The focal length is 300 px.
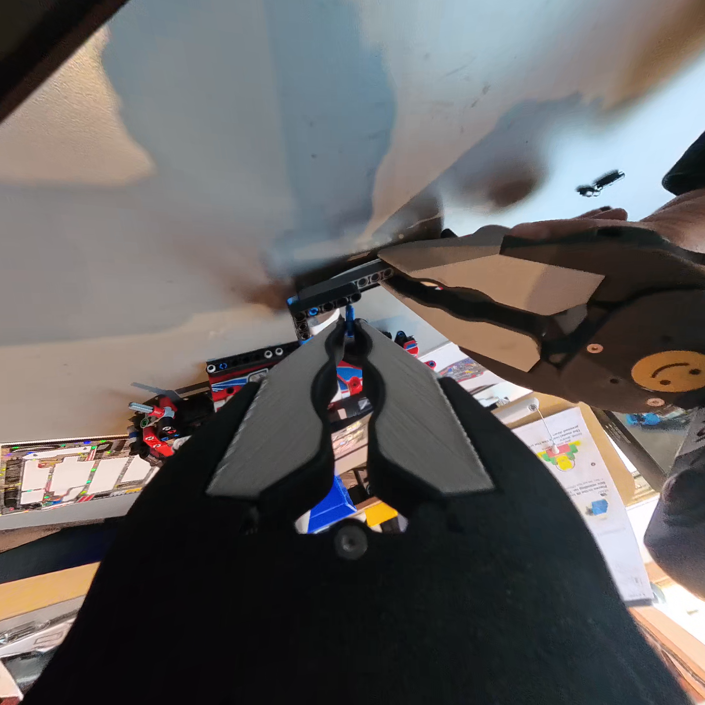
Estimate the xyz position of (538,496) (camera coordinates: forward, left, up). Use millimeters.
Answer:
(63, -40, -31)

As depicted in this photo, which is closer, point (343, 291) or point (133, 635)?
point (133, 635)

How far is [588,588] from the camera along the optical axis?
0.049 metres

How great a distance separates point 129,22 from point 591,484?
27.29 inches

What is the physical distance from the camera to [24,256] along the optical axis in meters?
0.118

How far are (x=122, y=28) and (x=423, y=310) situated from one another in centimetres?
15.0

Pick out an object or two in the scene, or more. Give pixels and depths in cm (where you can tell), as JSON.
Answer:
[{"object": "blue pin", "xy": [349, 318]}, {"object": "sticker sheet", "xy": [68, 473], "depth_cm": 26.3}]

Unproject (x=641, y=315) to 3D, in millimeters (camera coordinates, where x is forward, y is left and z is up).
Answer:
(118, -115, 15)

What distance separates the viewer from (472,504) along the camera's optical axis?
0.062 m

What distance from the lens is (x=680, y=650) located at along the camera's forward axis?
2.946m

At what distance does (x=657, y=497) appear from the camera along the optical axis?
10.849 feet

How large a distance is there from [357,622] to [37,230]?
16.3 centimetres

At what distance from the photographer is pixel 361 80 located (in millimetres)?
112

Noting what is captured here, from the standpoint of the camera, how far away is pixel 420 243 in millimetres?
155

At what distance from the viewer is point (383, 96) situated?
11.8 centimetres

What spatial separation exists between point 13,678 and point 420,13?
85.4cm

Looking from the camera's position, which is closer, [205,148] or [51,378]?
[205,148]
